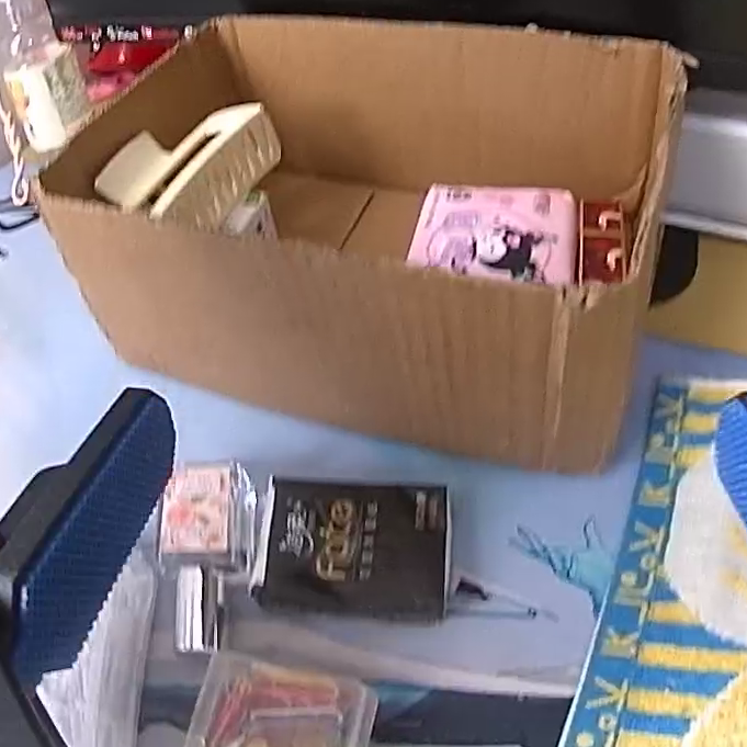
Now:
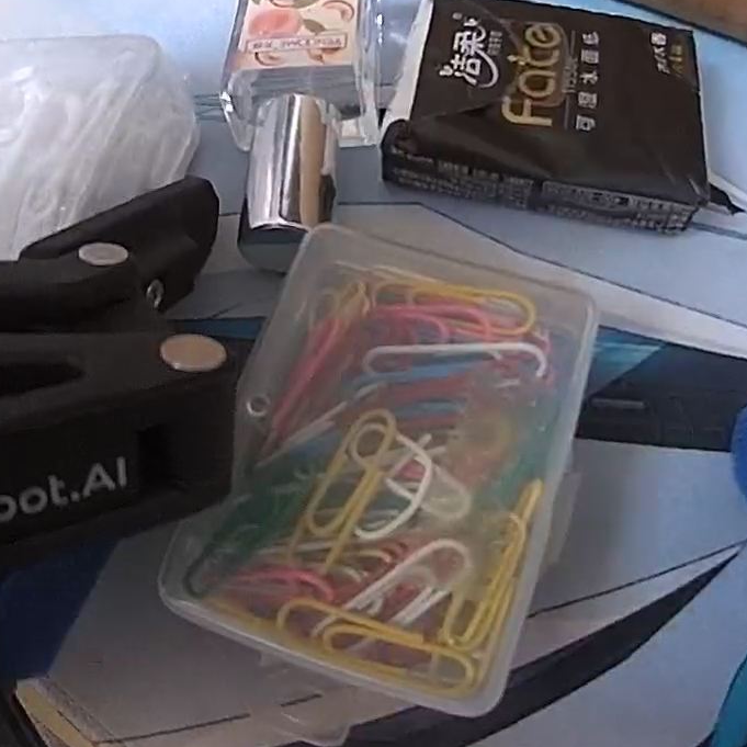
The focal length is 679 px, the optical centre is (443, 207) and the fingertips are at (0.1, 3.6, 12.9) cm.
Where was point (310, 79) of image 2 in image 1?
[204, 558]
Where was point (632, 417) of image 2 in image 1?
[412, 731]
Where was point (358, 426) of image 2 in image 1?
out of view
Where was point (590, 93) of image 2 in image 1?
[369, 552]
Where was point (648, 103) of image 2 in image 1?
[407, 554]
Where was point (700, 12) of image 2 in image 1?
[461, 453]
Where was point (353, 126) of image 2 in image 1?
[233, 576]
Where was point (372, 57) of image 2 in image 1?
[239, 537]
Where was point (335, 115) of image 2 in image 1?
[222, 572]
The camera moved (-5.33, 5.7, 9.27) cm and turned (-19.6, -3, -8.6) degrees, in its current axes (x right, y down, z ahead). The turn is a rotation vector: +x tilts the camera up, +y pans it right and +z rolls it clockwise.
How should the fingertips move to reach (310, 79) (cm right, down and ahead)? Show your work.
In image 1: (204, 558)
Lens distortion: too large to triangulate
Depth ≈ 13.2 cm
Right of the camera = (x − centre x) × depth ÷ focal length = (310 − 443) × 13.2 ÷ 679 = -2.6 cm
Down from the camera = (y − centre y) × depth ÷ focal length = (79 − 207) × 13.2 ÷ 679 = -2.5 cm
From the fingertips = (right, down, depth) − fingertips = (-2.6, -2.5, 13.2) − (0.1, 3.6, 12.9) = (-2.7, -6.1, 0.3) cm
Between the fingers? no
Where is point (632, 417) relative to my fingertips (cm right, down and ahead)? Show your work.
In image 1: (412, 731)
Lens distortion: too large to triangulate
Depth ≈ 11.6 cm
Right of the camera ≈ 3.4 cm
Down from the camera ≈ 3.8 cm
From the fingertips = (right, down, depth) − fingertips = (3.4, 3.8, 11.6) − (0.1, 3.6, 12.9) = (3.3, 0.2, -1.3) cm
Between the fingers? maybe
